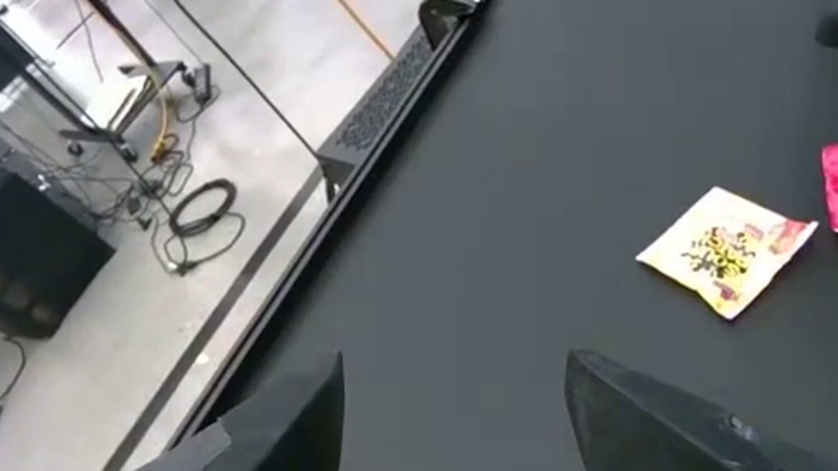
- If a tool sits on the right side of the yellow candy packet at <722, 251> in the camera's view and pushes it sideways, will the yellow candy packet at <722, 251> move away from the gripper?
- no
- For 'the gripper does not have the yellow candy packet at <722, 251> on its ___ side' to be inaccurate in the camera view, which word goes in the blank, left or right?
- right
